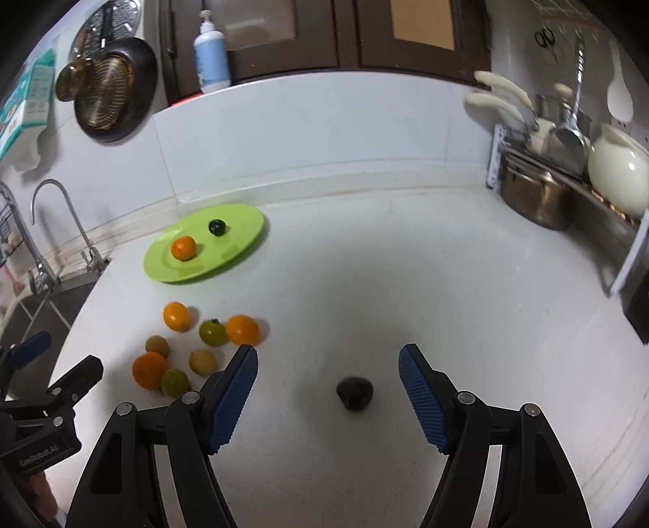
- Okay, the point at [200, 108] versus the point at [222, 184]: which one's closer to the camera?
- the point at [200, 108]
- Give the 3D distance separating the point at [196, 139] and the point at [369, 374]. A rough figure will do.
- 47cm
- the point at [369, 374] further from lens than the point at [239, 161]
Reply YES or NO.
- NO
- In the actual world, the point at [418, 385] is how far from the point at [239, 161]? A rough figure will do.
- 47cm
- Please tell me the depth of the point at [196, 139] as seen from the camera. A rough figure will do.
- 37cm
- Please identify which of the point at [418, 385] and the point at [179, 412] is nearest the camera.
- the point at [179, 412]
